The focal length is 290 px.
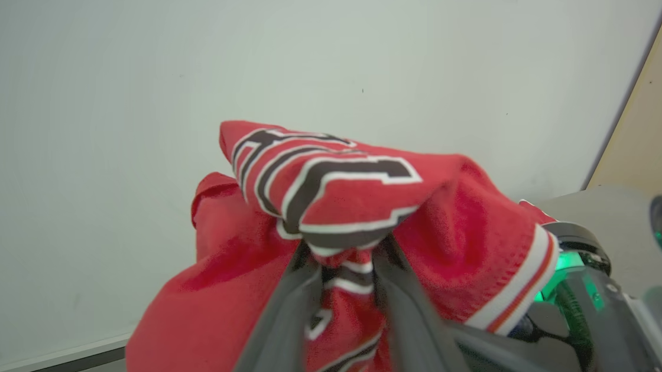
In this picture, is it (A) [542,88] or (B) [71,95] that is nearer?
(B) [71,95]

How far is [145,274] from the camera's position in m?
0.599

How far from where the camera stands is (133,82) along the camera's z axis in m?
0.475

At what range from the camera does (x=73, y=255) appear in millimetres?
524

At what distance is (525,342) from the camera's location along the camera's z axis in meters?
0.102

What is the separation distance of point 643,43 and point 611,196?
3.070 feet

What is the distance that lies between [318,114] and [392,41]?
230 millimetres

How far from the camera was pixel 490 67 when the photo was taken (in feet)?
2.640

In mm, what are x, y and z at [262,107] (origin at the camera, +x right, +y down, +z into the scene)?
(-133, -153, 581)

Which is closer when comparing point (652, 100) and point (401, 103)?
point (401, 103)

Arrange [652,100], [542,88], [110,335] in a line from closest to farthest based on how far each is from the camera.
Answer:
[110,335], [542,88], [652,100]

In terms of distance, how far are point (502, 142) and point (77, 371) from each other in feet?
4.342

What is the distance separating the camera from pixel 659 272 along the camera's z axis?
46.6 centimetres

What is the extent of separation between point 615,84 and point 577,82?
0.337m

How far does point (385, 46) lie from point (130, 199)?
59.7 centimetres

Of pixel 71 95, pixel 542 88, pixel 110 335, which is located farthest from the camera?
pixel 542 88

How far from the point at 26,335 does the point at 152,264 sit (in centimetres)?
27.0

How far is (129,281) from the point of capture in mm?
589

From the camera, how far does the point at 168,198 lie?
0.565 meters

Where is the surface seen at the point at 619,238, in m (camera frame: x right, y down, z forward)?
(0.613, 0.111, 0.566)

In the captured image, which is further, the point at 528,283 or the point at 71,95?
the point at 71,95

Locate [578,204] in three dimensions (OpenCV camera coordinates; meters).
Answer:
(0.659, 0.047, 0.730)

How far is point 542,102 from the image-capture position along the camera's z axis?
3.211ft
